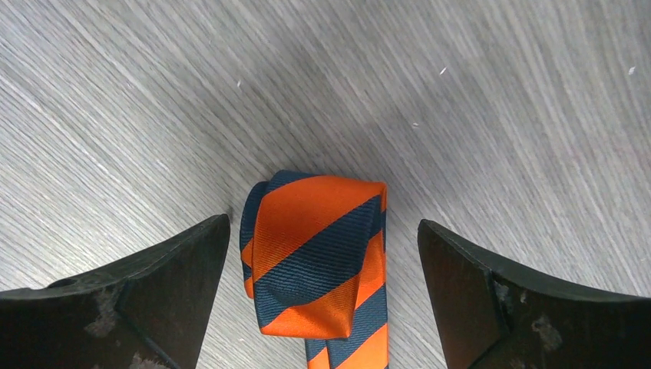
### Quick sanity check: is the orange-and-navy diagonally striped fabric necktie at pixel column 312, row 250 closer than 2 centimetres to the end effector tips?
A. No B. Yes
A

